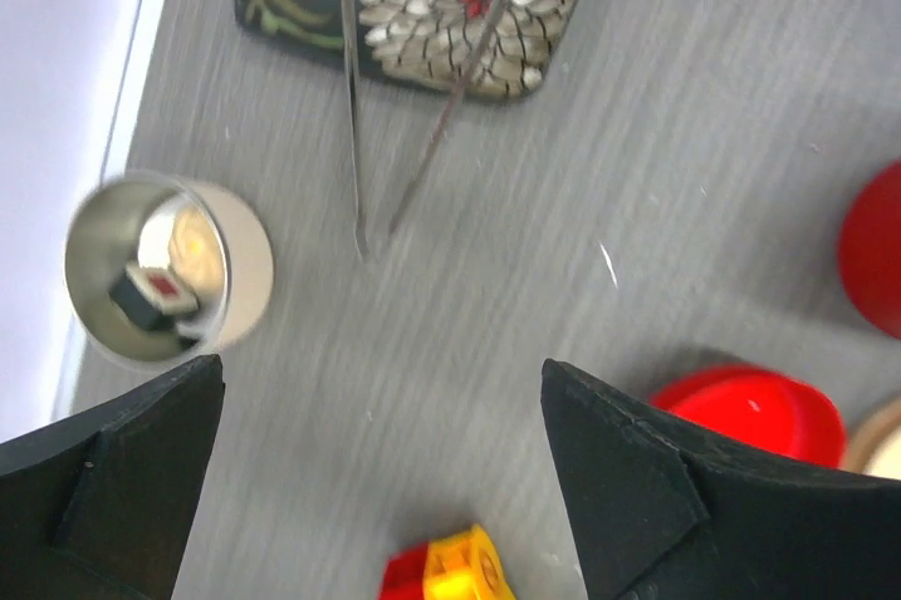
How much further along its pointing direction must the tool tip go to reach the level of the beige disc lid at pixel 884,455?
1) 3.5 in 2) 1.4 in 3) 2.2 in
2
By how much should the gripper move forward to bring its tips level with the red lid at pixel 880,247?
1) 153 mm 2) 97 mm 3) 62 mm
2
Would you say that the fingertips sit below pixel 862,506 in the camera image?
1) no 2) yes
1
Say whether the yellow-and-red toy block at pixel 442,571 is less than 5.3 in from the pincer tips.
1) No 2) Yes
1
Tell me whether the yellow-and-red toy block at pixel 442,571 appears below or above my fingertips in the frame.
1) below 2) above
1
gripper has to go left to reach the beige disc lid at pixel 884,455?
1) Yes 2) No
2
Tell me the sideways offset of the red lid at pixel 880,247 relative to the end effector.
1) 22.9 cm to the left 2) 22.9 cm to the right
2
